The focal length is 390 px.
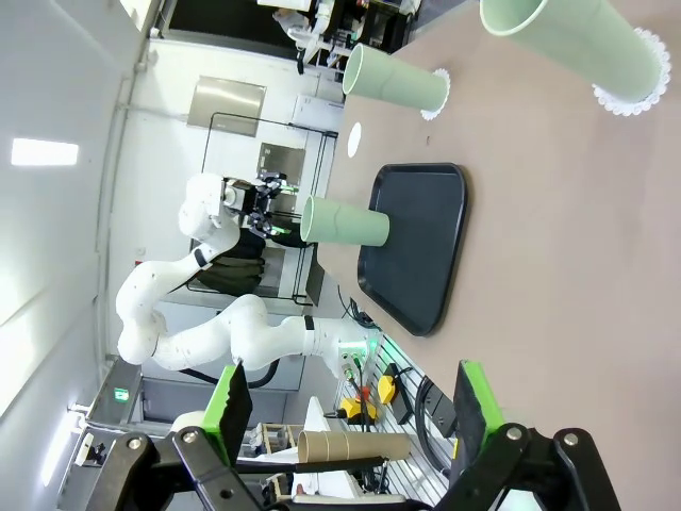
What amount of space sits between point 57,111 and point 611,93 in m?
3.31

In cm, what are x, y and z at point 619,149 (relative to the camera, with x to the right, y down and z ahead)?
(25.5, -11.0, 27.8)

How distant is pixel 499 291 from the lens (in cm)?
42.9

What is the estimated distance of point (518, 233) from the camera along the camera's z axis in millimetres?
409

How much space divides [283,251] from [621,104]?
443.2 cm

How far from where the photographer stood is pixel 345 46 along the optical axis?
2.84 meters

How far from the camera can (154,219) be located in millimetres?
3950

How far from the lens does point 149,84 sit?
3540 millimetres

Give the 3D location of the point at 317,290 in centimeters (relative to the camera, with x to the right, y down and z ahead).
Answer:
(-29.6, 25.1, 448.3)

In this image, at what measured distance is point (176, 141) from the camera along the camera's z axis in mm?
3803

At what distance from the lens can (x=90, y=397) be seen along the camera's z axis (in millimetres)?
3615

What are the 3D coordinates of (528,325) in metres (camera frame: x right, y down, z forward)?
(0.199, 0.061, 0.378)

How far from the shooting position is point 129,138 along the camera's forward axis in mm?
3632

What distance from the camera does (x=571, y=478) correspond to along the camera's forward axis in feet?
0.25

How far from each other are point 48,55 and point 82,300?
243.0 centimetres

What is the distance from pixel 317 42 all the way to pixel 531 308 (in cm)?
310.0

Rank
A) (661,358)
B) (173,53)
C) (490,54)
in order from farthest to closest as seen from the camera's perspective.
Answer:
(173,53) → (490,54) → (661,358)

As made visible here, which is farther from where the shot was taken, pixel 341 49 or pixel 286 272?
pixel 286 272

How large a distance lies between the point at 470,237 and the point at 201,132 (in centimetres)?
405.9

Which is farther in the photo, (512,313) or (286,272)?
(286,272)

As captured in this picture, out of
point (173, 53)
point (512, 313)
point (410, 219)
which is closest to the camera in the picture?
point (512, 313)

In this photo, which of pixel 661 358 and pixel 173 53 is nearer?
pixel 661 358

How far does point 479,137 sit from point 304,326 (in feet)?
2.37
